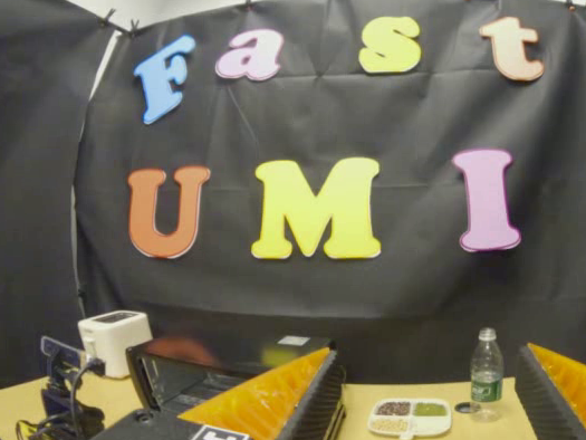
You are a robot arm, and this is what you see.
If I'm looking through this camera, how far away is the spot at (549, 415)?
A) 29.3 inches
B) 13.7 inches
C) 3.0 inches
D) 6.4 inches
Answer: C
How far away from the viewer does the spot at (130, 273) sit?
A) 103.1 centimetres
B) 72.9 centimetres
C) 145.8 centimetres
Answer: A
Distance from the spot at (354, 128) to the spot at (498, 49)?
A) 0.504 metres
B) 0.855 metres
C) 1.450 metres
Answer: A
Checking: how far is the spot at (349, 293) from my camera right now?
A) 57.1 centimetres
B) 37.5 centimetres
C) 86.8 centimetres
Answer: C
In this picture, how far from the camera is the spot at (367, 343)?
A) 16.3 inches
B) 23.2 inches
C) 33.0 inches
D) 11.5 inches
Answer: C
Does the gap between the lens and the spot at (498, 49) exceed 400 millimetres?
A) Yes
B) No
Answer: A
